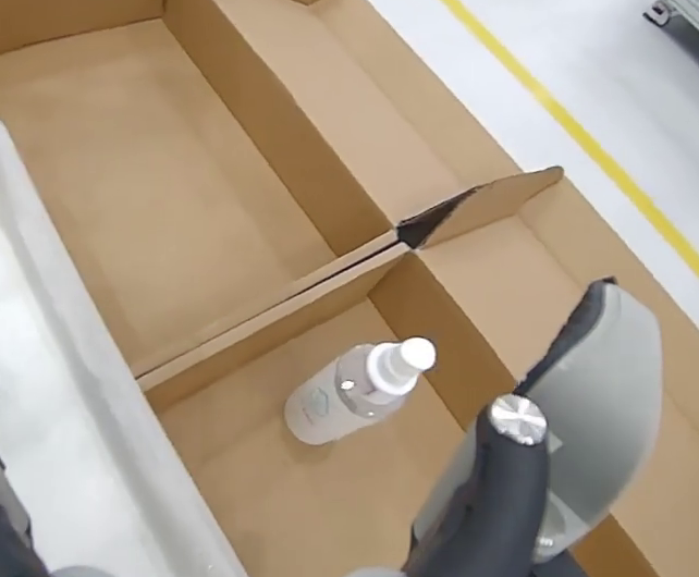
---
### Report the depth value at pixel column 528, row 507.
About 0.081 meters

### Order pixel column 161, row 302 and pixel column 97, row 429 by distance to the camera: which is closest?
Pixel column 97, row 429

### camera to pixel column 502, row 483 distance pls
About 0.083 meters

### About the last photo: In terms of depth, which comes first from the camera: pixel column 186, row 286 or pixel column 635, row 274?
Pixel column 186, row 286

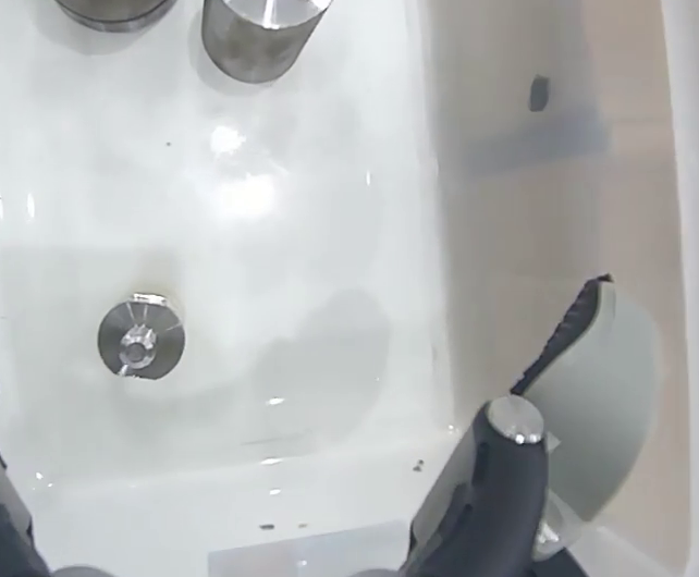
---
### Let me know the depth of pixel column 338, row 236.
About 0.200 meters

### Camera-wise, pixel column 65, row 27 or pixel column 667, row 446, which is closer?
Pixel column 667, row 446

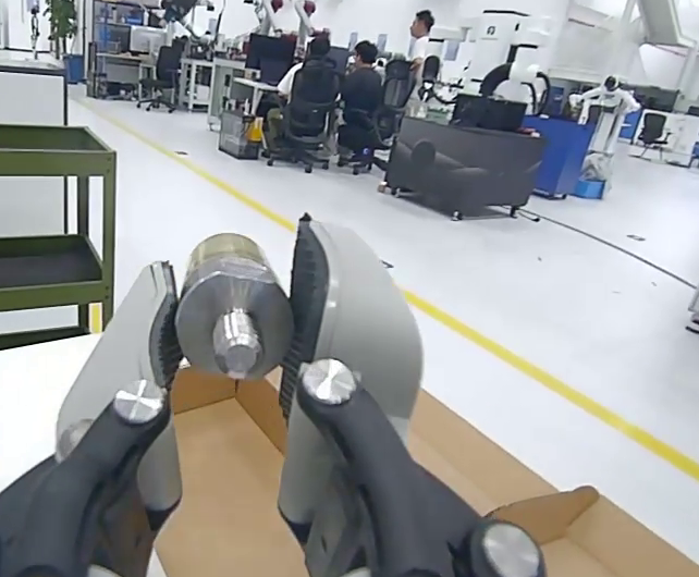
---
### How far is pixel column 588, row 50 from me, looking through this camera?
About 4.675 meters

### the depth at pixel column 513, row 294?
About 2.661 meters

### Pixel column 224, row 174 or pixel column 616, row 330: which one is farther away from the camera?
Pixel column 224, row 174

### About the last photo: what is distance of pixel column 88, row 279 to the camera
About 1.205 meters

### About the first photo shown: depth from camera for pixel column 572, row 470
About 0.094 meters

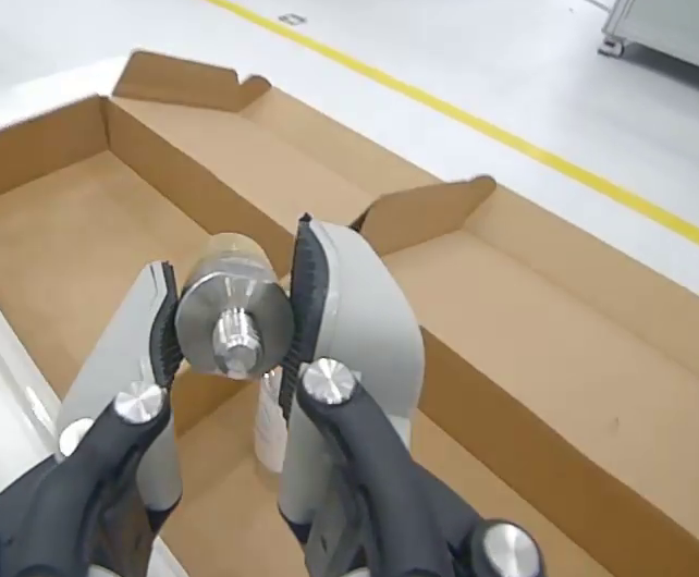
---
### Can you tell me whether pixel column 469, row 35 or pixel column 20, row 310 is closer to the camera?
Pixel column 20, row 310

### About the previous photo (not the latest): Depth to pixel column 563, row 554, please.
About 0.530 meters

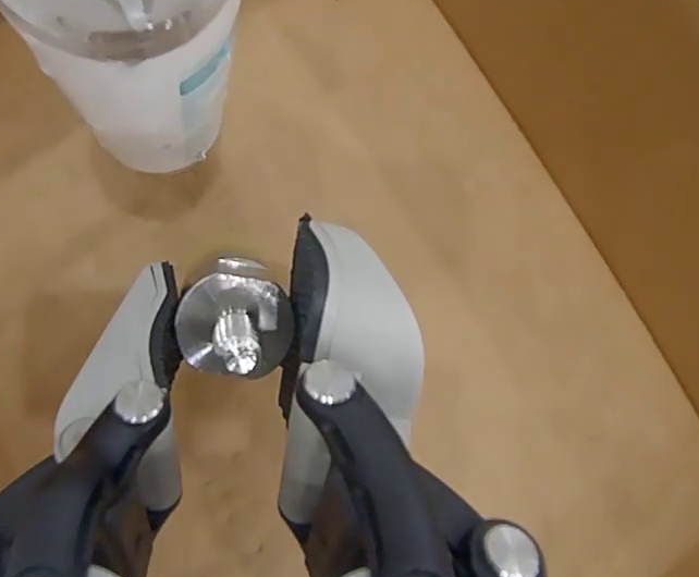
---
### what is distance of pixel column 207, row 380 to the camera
About 0.154 meters

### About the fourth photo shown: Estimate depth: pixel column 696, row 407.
About 0.414 meters

